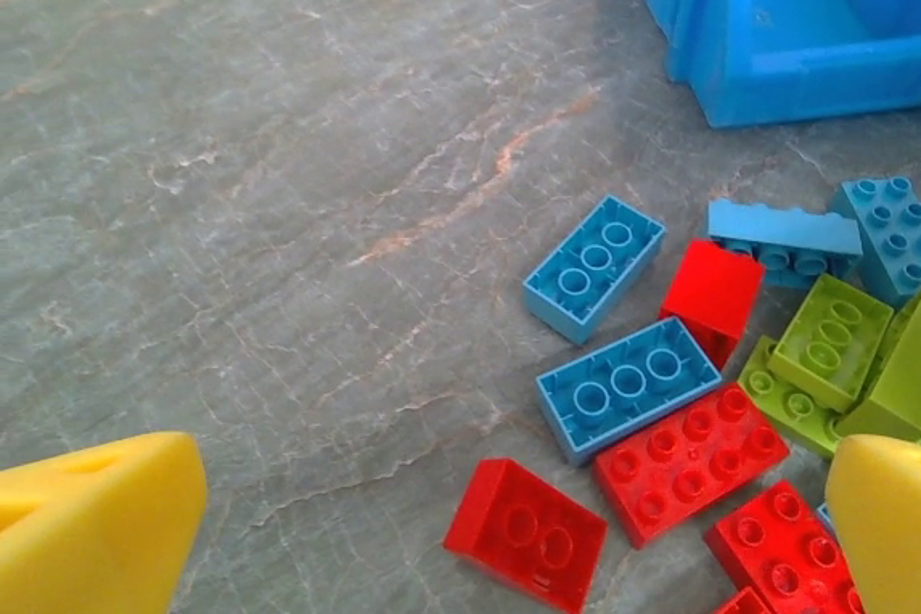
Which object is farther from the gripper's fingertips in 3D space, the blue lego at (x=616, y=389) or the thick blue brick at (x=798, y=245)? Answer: the thick blue brick
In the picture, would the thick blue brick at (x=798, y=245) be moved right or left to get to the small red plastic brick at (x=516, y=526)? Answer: left
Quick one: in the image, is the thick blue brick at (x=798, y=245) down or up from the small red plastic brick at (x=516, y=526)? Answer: up
